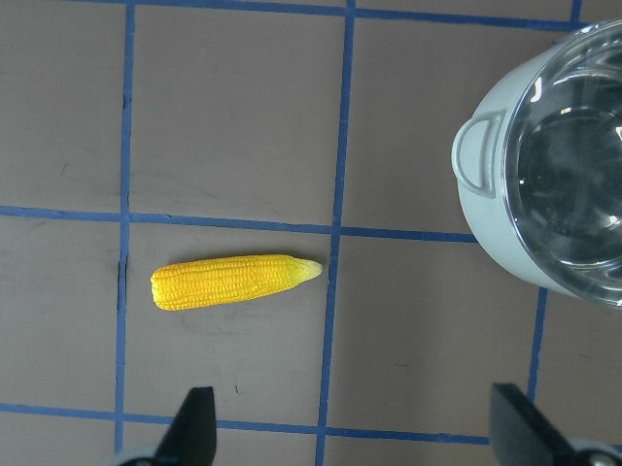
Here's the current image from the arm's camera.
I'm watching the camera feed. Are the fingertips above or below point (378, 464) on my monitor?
Above.
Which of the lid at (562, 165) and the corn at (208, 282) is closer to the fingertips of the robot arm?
The corn.
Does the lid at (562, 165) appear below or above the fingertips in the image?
Above.
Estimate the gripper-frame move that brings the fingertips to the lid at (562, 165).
0.239 m to the right; 0.096 m up; 0.305 m forward.
